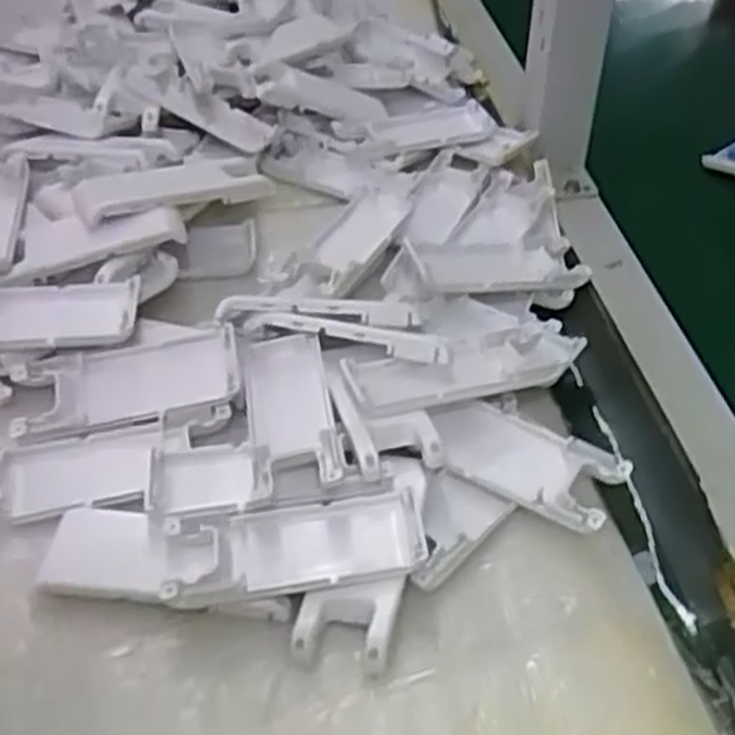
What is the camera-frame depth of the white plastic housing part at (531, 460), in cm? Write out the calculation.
Opposite edges: (447, 407), (616, 484)
Actual span across the view ≈ 8.7 cm
Apparent span = √((616 - 447)² + (484 - 407)²) = 186 px
Focal length ≈ 940 px
Distance = focal length · actual span / apparent span = 940 · 8.7 / 186 = 44.0 cm
